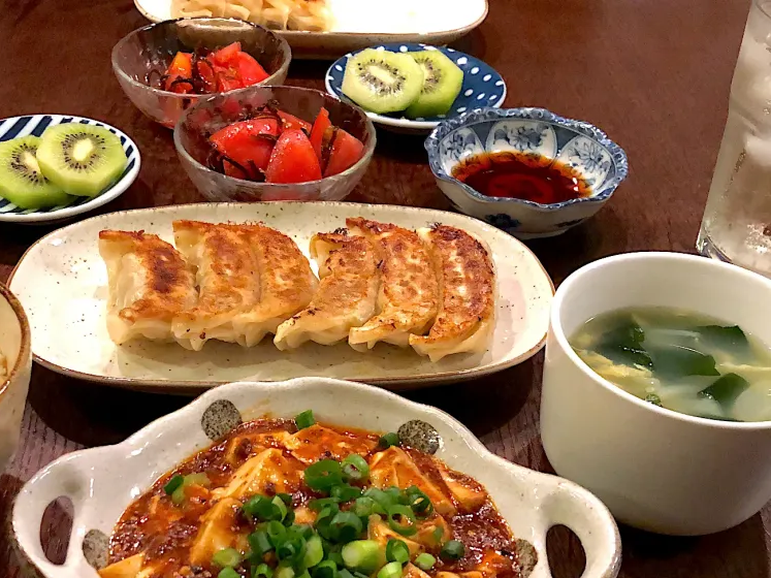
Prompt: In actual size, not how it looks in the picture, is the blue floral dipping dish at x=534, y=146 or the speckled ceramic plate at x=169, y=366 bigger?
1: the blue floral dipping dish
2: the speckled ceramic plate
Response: 2: the speckled ceramic plate

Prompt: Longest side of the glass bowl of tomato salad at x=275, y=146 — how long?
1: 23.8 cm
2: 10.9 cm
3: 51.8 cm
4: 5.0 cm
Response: 2: 10.9 cm

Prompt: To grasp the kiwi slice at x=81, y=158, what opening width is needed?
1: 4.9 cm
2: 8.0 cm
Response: 1: 4.9 cm

